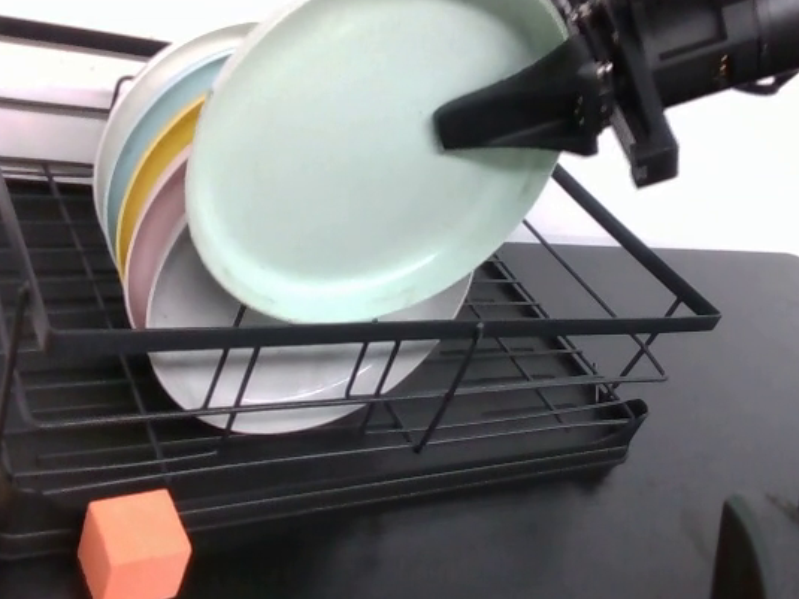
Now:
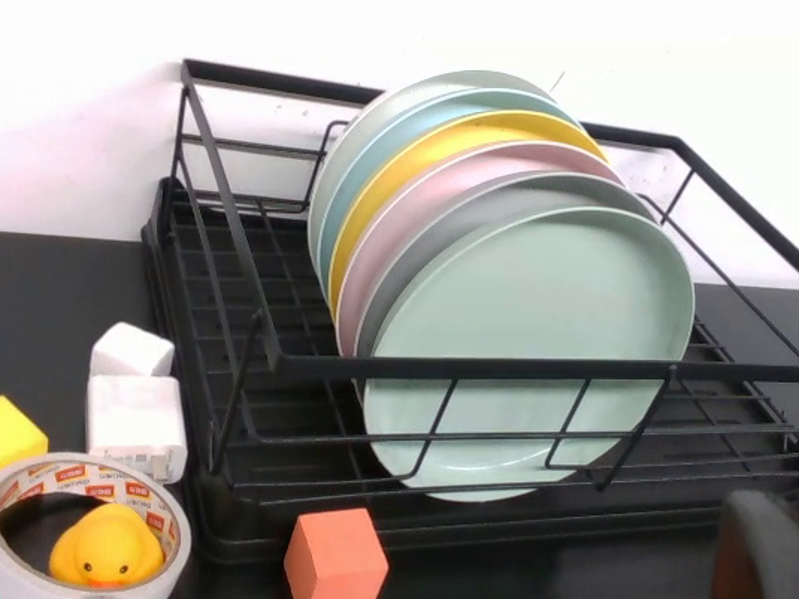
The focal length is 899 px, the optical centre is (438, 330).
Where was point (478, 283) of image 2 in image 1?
[279, 246]
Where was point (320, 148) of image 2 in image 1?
[109, 106]
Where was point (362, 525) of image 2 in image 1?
[162, 507]
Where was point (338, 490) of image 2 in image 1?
[135, 472]
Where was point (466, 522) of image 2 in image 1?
[280, 494]
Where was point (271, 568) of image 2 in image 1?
[64, 559]
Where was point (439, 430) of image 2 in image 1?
[244, 402]
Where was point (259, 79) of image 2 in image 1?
[32, 30]
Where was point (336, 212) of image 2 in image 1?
[123, 174]
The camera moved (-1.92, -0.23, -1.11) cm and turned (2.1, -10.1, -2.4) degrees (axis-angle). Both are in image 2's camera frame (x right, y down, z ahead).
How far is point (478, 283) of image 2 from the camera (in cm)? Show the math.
Same point in image 1: (279, 246)
Lens distortion: small
Without the rotation = (279, 246) rotated by (-2.1, 10.1, 2.4) degrees = (442, 277)
Disparity in x = 442 − 478 = -36 px
Pixels from centre = 442 − 438 = 4 px
Depth = (focal length × move right − pixels from centre × move ahead) / disparity = (899 × (-1.92) − 4 × (-1.11)) / (-36) = (-1726.08 − (-4.44)) / (-36) = -1721.64 / (-36) = 47.8 cm
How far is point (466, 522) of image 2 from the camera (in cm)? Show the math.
Same point in image 1: (280, 494)
Lens distortion: small
Without the rotation = (280, 494) rotated by (-2.1, 10.1, 2.4) degrees = (432, 522)
Disparity in x = 432 − 466 = -34 px
Pixels from centre = 432 − 438 = -6 px
Depth = (focal length × move right − pixels from centre × move ahead) / disparity = (899 × (-1.92) − (-6) × (-1.11)) / (-34) = (-1726.08 − 6.66) / (-34) = -1732.74 / (-34) = 51.0 cm
